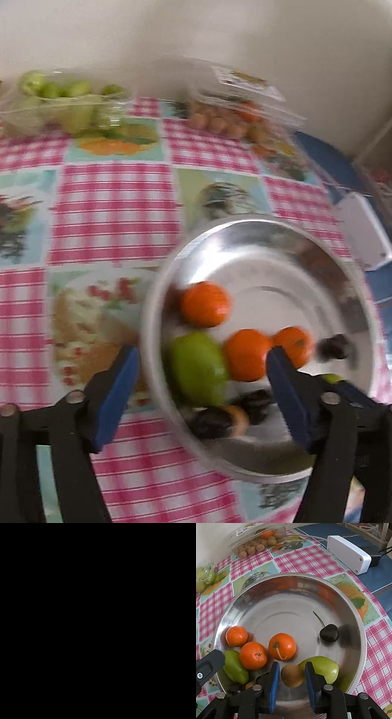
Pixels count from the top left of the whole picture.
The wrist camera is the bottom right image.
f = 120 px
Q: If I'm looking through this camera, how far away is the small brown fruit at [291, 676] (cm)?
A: 11.6
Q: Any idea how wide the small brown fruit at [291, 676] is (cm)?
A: 2.3
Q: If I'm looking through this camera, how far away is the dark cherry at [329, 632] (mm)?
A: 149
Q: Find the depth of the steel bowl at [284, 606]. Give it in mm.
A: 197
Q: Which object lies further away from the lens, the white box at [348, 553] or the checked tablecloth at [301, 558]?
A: checked tablecloth
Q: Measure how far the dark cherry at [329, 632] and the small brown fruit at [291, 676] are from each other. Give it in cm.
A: 7.5
